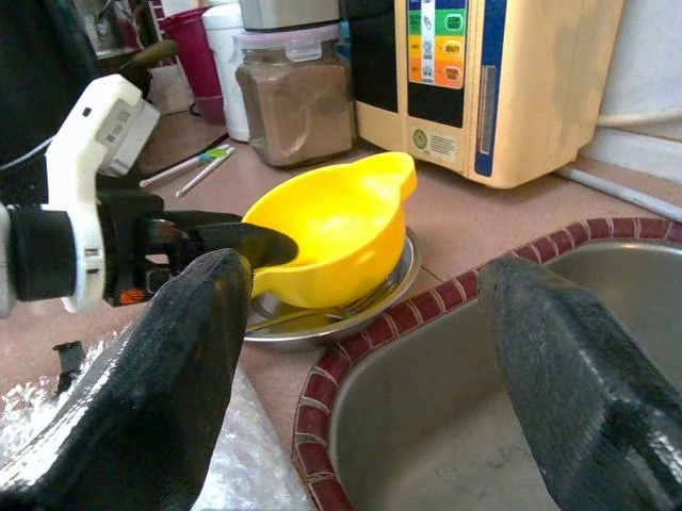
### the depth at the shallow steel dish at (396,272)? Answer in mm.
278 millimeters

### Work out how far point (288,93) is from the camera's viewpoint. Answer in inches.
17.9 inches

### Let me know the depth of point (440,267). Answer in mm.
318 millimeters

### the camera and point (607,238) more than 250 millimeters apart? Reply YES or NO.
YES

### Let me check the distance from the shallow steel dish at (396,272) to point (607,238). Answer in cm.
19.1 centimeters

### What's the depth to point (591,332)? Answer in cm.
6.3 centimeters

